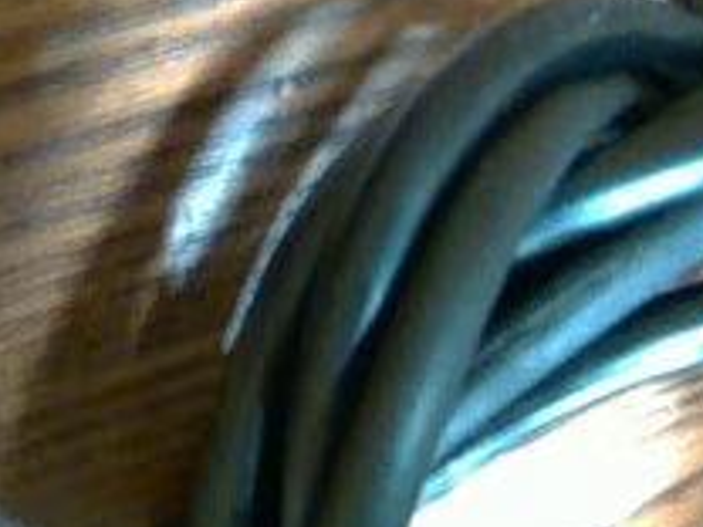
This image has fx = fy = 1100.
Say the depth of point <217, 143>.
7.8cm

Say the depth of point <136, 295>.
8.2cm

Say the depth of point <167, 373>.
8.7cm

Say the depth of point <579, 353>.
8.1cm

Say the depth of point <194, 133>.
7.7cm

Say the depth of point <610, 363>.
8.2cm

